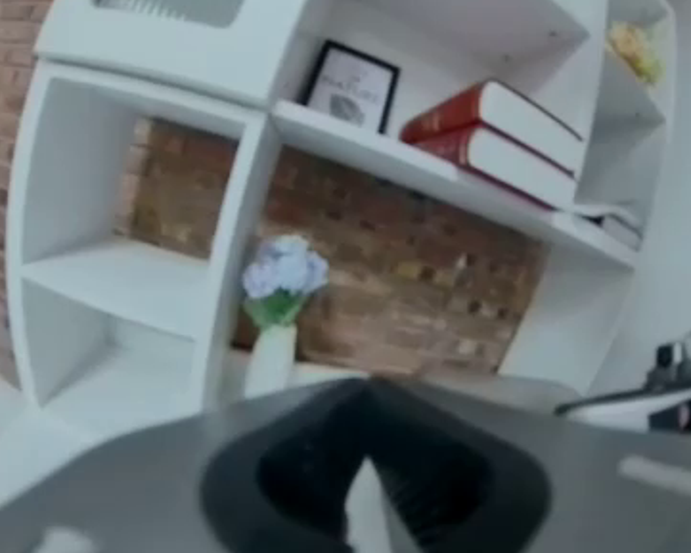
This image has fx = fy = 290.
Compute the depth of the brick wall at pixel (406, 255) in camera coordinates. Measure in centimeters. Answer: 64.5
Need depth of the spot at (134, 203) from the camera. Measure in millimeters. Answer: 522
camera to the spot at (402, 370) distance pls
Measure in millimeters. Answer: 747
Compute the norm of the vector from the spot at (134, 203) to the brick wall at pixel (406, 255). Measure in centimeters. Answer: 60.5
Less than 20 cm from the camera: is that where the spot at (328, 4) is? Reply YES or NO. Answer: NO
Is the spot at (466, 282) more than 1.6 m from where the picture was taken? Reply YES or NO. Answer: NO
